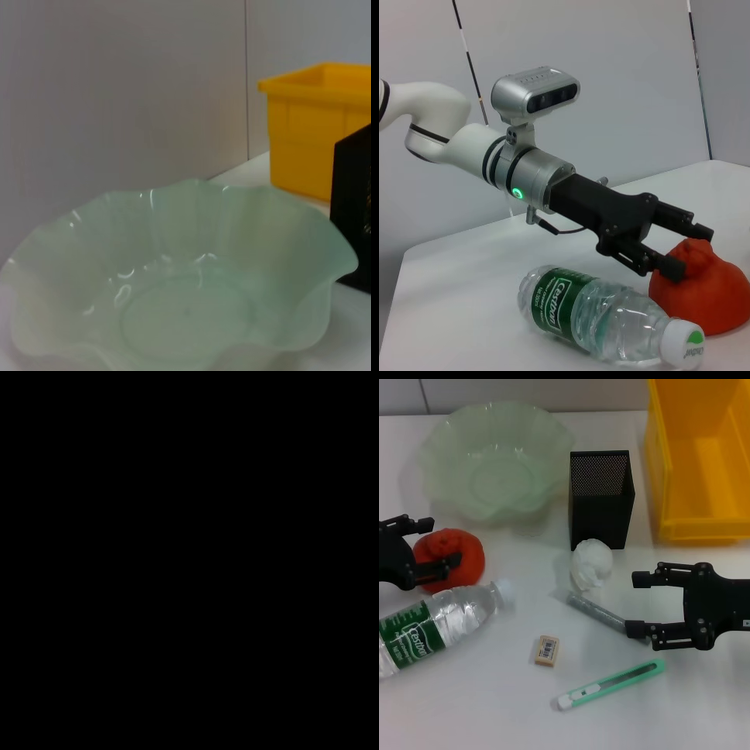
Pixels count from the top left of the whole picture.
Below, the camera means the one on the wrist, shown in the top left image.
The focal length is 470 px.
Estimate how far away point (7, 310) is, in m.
0.34
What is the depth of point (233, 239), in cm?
37.9
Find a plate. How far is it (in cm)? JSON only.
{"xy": [173, 278], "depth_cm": 36.1}
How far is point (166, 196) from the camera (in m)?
0.39
